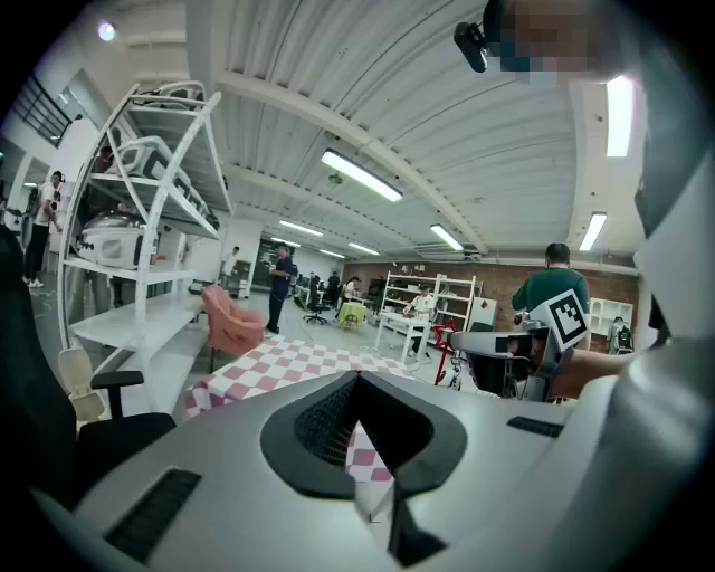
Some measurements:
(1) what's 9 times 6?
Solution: 54
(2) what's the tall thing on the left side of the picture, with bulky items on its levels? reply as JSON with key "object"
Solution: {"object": "white shelving rack"}
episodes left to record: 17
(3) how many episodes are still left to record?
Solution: There are 17 episodes left to record.
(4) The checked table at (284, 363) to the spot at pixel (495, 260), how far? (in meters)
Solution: 4.75 meters.
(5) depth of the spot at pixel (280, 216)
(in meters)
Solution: 4.90 meters.
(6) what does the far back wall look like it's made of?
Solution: brick
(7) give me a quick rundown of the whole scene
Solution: It's a large indoor workshop with a corrugated white ceiling, strip lights and a brick wall at the back. Several people are standing or working around the room, with tables and shelving about. The gripper is in the foreground.
